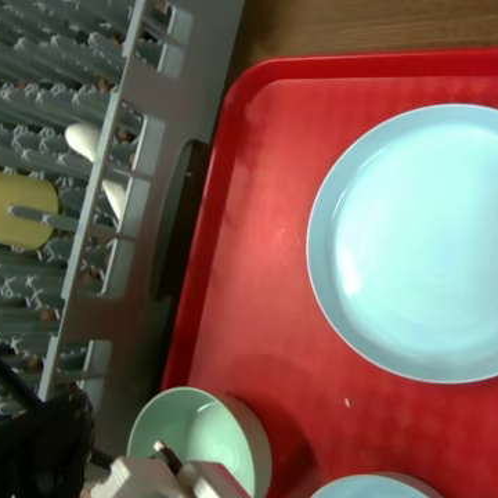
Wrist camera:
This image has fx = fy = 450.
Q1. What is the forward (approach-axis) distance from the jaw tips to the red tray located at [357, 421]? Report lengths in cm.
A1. Around 16.8 centimeters.

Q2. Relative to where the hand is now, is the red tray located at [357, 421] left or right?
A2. Right.

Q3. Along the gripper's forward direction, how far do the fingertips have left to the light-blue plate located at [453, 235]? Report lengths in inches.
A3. Around 8.3 inches.

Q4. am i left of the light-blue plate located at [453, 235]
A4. Yes.

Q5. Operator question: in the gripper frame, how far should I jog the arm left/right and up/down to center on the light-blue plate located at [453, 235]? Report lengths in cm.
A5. Right 9.7 centimeters and down 4.9 centimeters.

